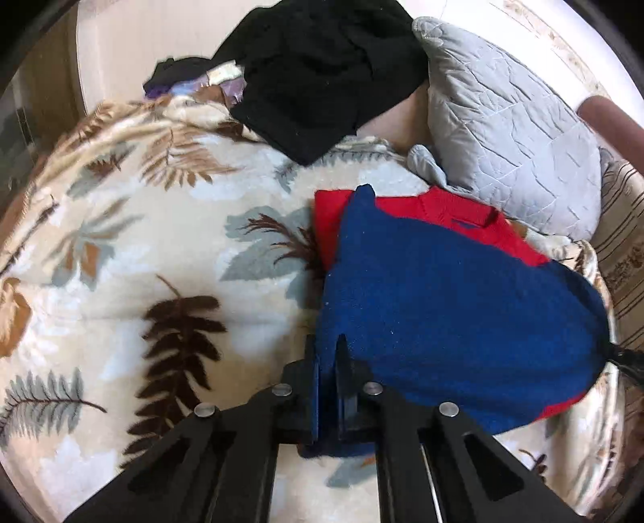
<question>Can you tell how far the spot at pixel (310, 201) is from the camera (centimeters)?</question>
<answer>28.7 cm</answer>
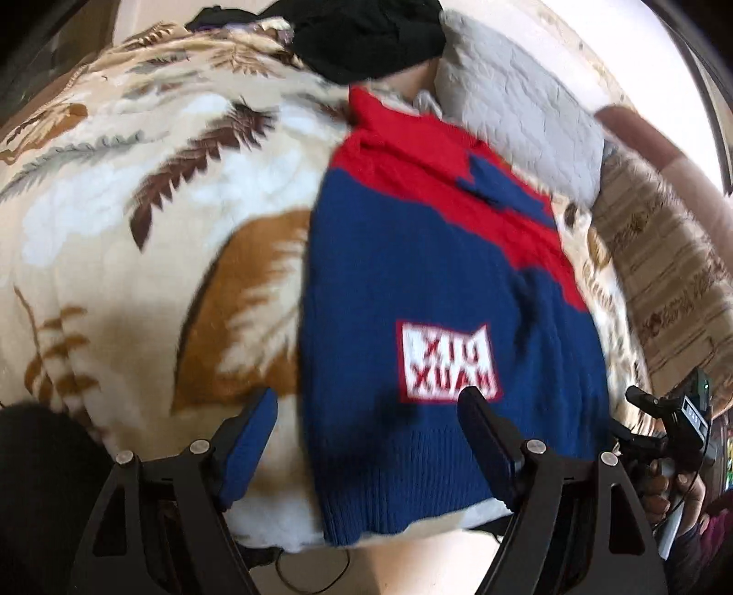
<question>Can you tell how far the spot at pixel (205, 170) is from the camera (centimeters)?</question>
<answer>12.0 cm</answer>
